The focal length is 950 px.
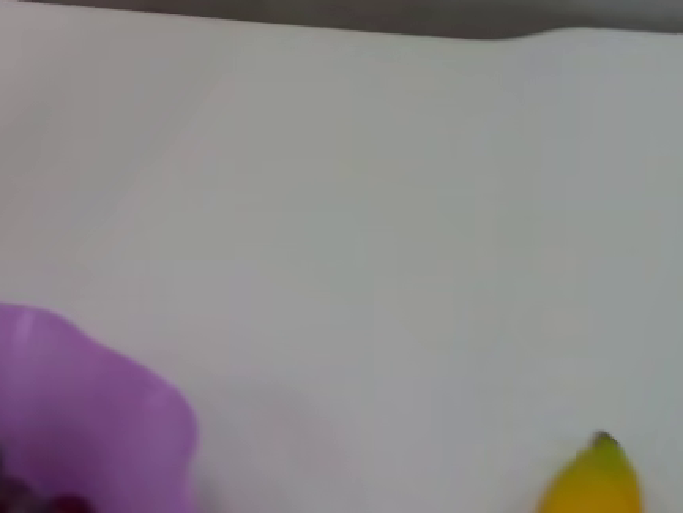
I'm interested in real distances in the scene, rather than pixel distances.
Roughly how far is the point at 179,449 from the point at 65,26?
0.392m

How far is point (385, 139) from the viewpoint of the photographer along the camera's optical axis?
0.515m

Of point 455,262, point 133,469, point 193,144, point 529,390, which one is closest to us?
point 133,469

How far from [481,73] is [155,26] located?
21.6cm

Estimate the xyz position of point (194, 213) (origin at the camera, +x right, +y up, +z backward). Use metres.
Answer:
(-0.072, 0.021, -0.475)

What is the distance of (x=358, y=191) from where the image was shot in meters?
0.482

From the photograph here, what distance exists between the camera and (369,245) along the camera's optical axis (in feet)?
1.483

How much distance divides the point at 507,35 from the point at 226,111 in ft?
0.650

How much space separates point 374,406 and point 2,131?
0.284 m

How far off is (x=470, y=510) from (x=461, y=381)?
0.060 meters

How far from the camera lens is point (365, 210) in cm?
47.1

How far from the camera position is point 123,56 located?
0.595 metres

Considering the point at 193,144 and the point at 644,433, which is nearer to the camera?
the point at 644,433

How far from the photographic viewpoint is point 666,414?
1.216 ft

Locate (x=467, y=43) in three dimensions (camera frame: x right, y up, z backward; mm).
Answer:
(78, 131, -585)

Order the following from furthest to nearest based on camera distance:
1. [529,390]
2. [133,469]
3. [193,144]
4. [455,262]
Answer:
[193,144]
[455,262]
[529,390]
[133,469]

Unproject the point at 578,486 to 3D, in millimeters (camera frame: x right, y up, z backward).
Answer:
(83, -81, -332)

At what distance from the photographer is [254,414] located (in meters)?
0.380

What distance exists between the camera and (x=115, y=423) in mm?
335

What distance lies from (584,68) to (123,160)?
268 millimetres

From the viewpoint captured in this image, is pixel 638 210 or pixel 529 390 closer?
pixel 529 390

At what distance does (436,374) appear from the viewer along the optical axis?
391 mm

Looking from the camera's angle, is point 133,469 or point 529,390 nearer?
point 133,469
